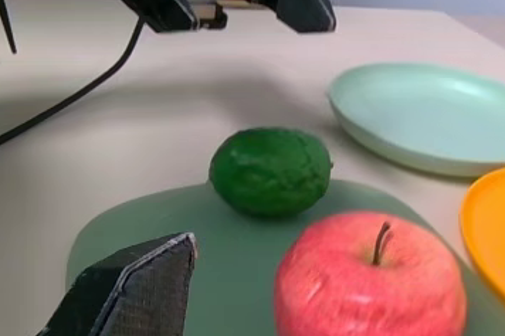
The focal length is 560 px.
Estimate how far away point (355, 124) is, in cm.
41.9
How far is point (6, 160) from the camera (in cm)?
34.7
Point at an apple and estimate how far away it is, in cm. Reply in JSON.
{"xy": [372, 302], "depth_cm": 19.6}
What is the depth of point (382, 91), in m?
0.527
